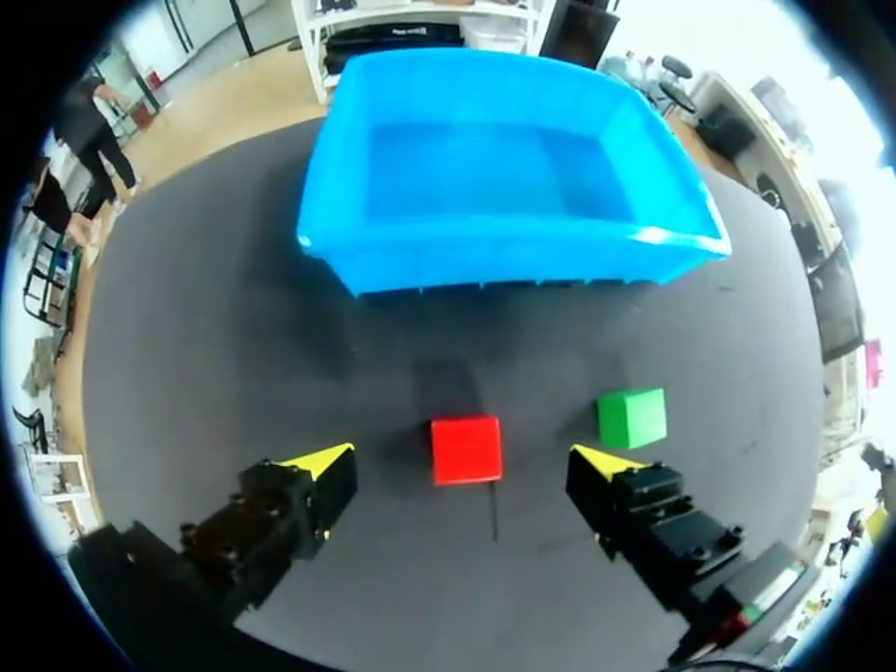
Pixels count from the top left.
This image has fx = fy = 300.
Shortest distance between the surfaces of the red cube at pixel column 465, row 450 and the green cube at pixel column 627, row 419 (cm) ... 6.6
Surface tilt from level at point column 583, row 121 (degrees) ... 87
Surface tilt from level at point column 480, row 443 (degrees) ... 2
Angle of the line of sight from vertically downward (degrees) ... 13
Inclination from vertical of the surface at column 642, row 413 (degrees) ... 89
